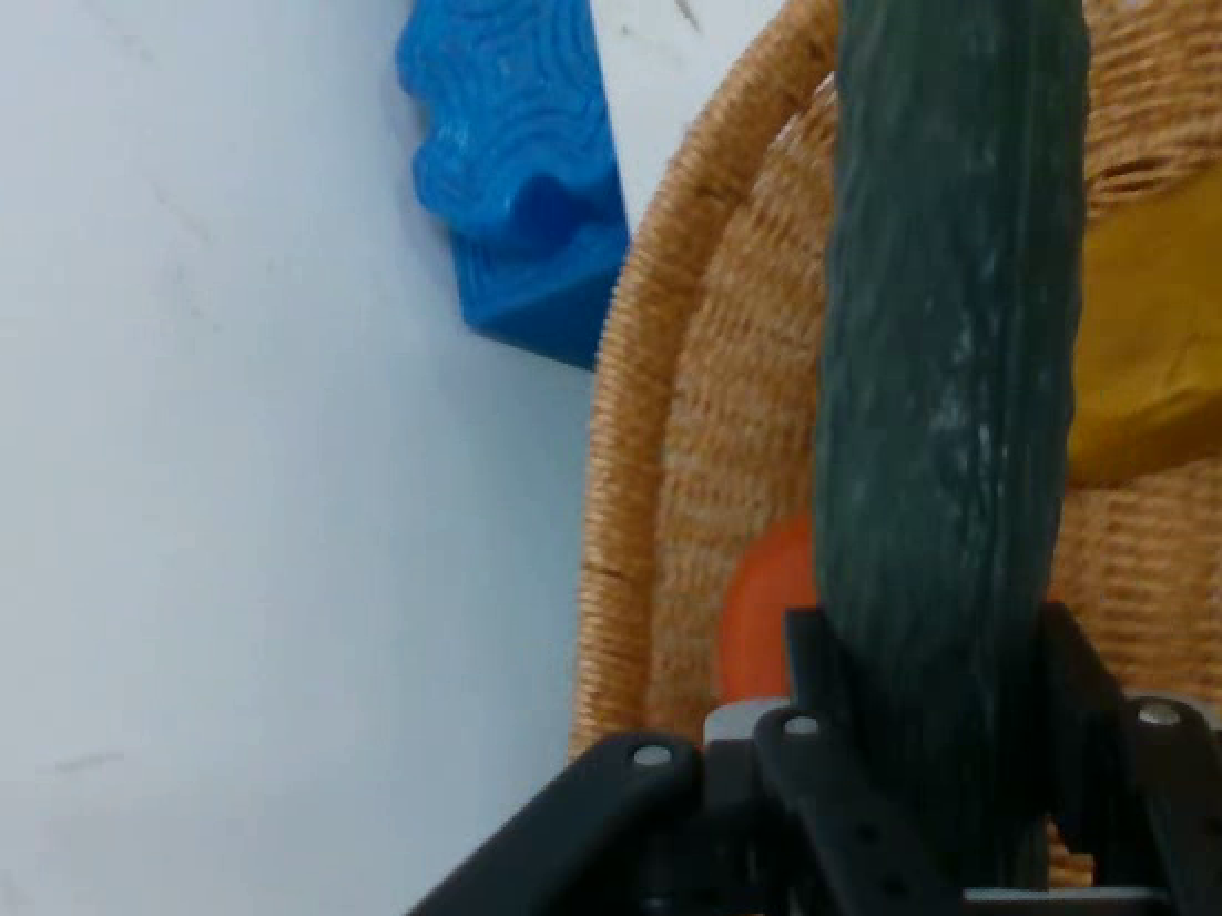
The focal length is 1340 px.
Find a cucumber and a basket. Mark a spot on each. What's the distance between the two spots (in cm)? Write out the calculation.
Cucumber: at (963, 94), depth ≈ 16.7 cm
Basket: at (1220, 577), depth ≈ 31.4 cm
Offset across the image ≈ 10.9 cm
Depth offset = 31.4 - 16.7 = 14.7 cm
Total distance = √(offset across the image² + depth offset²) = √(10.9² + 14.7²) = 18.3 cm
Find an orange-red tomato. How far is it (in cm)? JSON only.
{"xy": [770, 582], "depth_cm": 30.1}
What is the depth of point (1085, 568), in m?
0.329
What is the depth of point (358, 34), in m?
0.542
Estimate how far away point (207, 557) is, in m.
0.465
